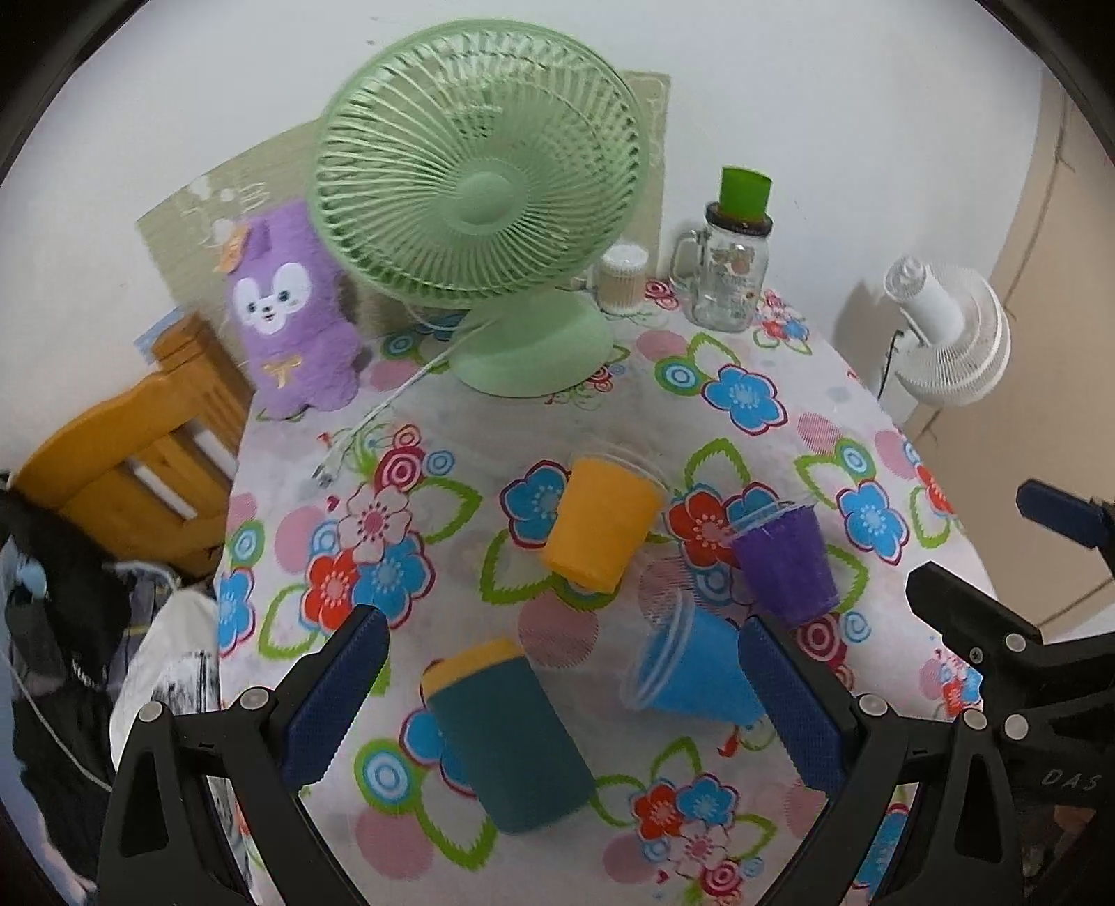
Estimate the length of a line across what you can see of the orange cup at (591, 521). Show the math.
Physical size ≈ 6.2 cm
Endpoints: (558, 506), (643, 545)
Apparent size = √((643 - 558)² + (545 - 506)²) = 94 px
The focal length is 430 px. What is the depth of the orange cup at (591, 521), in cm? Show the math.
Depth = focal length · physical size / apparent size = 430 · 6.2 / 94 = 28.4 cm
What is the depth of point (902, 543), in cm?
29.7
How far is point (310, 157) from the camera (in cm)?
16.6
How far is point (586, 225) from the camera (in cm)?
24.1
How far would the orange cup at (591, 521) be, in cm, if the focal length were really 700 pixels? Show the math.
Depth = focal length · physical size / apparent size = 700 · 6.2 / 94 = 46.2 cm
